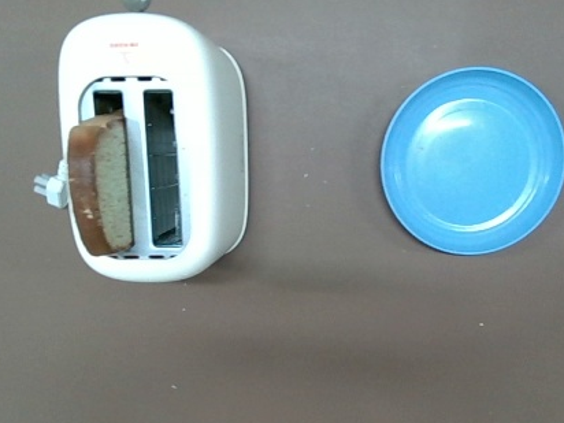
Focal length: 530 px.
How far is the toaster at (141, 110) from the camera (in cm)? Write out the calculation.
Real span ≈ 21.6 cm
Opposite edges: (141, 14), (141, 281)
Span in the image = 281 - 14 = 267 px
Depth = focal length · real span / span in the image = 530 · 21.6 / 267 = 42.9 cm
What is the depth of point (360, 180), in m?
0.596
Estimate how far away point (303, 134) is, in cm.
58.7
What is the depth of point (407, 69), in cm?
57.0
